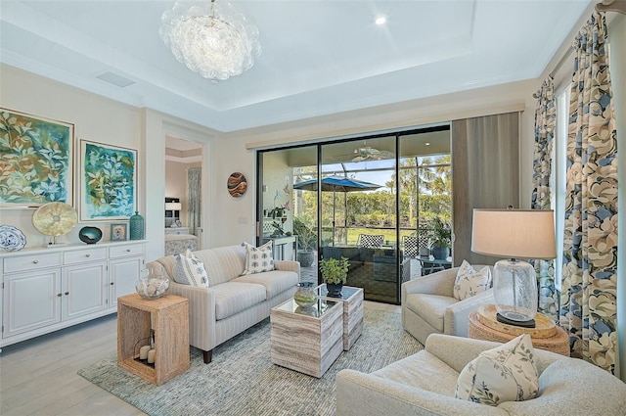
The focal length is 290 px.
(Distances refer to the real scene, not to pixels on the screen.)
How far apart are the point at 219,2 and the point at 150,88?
2062 mm

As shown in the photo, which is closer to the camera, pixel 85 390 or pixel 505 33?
pixel 85 390

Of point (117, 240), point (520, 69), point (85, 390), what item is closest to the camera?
point (85, 390)

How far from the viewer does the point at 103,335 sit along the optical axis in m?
3.11

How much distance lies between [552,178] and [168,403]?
3.80 metres

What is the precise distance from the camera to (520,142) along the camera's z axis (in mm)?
3299

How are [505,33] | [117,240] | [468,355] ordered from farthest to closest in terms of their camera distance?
1. [117,240]
2. [505,33]
3. [468,355]

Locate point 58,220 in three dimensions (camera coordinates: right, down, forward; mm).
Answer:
(-2853, 142, 3244)

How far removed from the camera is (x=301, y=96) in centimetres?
400

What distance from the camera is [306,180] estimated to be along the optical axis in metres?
5.01

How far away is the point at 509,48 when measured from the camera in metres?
2.79

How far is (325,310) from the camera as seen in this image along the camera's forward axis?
2459mm

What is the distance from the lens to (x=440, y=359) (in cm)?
169

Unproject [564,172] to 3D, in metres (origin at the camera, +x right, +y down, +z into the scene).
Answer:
(2.34, -0.33, 2.69)

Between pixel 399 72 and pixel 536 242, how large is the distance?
7.89 feet

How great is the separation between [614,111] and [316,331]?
2.33 meters

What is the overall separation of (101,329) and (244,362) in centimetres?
193

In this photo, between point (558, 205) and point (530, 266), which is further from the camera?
point (558, 205)

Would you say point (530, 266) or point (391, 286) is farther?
point (391, 286)

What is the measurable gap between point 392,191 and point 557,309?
230cm

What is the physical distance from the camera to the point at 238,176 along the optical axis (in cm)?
536

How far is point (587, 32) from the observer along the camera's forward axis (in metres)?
1.74

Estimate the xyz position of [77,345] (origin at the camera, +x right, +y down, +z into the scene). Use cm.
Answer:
(-233, 136, 287)
